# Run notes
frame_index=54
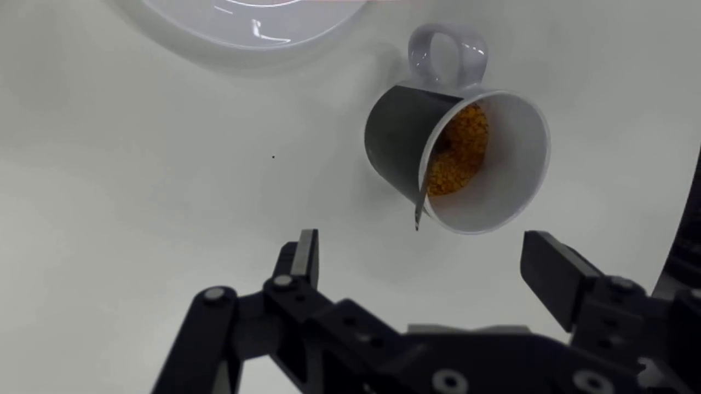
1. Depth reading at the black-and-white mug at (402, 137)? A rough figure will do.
Maybe 23 cm.
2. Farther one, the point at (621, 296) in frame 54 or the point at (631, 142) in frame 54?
The farther one is the point at (631, 142) in frame 54.
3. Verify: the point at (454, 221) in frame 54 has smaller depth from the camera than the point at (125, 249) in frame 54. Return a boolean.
true
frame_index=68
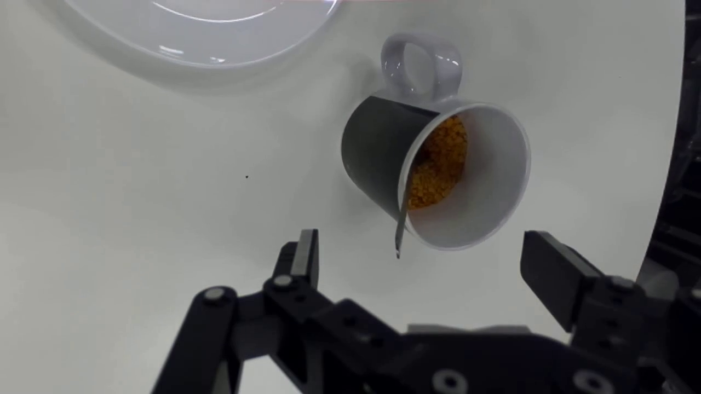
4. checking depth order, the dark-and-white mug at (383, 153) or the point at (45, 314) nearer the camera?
That would be the dark-and-white mug at (383, 153).
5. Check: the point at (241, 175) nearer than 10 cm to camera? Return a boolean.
false
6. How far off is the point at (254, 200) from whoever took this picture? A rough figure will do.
About 28 cm from the camera.
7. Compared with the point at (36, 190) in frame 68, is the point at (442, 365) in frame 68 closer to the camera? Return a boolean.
true
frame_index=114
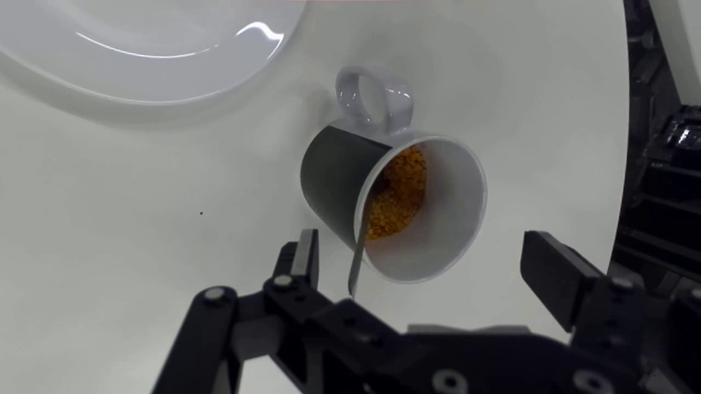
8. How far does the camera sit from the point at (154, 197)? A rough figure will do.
It's about 24 cm away.
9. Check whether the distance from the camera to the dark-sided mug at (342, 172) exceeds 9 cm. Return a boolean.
true
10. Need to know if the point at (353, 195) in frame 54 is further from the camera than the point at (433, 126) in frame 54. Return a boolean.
true
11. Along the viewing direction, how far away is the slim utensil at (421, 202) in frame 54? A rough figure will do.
About 21 cm from the camera.
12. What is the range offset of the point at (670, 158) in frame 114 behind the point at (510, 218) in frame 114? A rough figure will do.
Just about 110 cm.
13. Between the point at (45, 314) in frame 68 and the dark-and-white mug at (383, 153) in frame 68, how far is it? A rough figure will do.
About 25 cm, straight-line.
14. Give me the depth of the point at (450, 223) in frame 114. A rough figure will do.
Roughly 23 cm from the viewpoint.
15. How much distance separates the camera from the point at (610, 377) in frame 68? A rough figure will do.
Approximately 7 cm.
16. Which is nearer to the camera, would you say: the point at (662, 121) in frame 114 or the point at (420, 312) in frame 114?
The point at (420, 312) in frame 114, I think.
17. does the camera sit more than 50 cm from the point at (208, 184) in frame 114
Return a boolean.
false
